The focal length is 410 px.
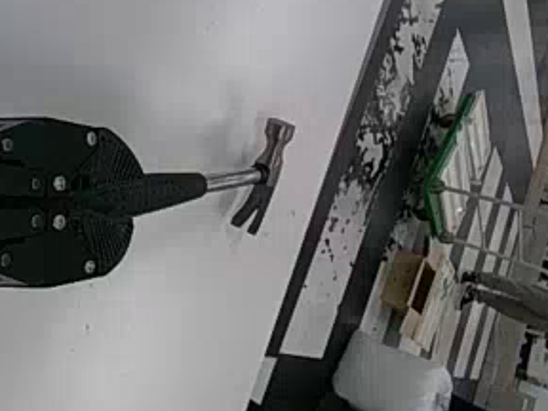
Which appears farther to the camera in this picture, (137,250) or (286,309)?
(286,309)

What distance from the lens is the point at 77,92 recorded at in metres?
0.25

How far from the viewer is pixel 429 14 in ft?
7.77

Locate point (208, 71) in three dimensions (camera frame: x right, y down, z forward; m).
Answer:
(-0.053, -0.107, 0.328)

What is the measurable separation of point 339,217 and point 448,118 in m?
1.33

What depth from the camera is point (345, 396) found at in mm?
2149

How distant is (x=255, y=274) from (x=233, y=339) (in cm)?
6.7

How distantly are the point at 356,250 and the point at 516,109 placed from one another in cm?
339.6

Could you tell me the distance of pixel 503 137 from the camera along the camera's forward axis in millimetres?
4229

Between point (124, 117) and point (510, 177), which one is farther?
point (510, 177)

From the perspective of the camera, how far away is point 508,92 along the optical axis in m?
4.12

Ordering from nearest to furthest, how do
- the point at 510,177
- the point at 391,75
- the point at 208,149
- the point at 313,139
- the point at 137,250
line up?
1. the point at 137,250
2. the point at 208,149
3. the point at 313,139
4. the point at 391,75
5. the point at 510,177

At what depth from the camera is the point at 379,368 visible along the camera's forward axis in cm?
210.5

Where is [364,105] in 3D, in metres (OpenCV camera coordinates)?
(0.436, -0.485, 1.997)

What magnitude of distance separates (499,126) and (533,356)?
19.307 ft

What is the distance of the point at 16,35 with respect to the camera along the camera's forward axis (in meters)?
0.22

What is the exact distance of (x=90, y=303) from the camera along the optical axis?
11.20 inches

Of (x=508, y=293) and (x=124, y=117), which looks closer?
(x=124, y=117)

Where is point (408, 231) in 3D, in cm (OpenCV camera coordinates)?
(88.0, 16.8, 272.4)

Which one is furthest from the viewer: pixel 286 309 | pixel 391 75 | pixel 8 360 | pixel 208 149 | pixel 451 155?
pixel 451 155

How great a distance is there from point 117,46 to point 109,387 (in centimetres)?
24.5

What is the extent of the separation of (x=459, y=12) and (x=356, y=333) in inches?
86.05

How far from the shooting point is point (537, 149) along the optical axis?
5.86 meters
